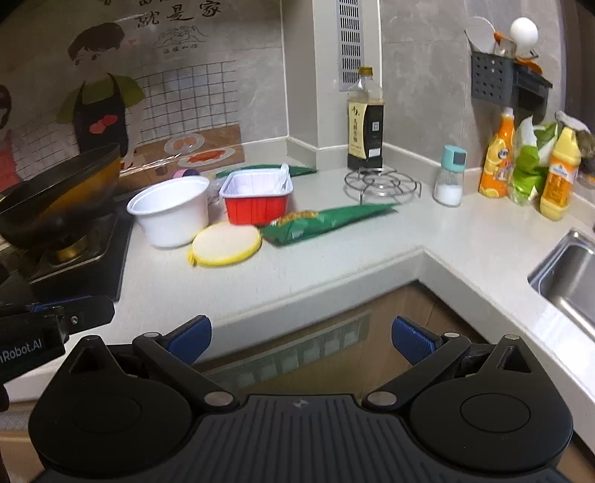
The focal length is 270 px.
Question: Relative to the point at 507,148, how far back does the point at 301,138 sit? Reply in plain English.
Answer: 256mm more distance.

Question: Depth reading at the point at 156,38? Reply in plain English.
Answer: 490mm.

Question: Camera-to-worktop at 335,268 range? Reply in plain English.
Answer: About 363mm.

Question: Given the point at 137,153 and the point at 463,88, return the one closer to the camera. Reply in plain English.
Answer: The point at 463,88.

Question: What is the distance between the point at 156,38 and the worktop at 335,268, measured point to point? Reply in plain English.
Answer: The distance is about 728mm.

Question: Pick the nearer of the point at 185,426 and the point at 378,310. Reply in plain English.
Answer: Going with the point at 185,426.

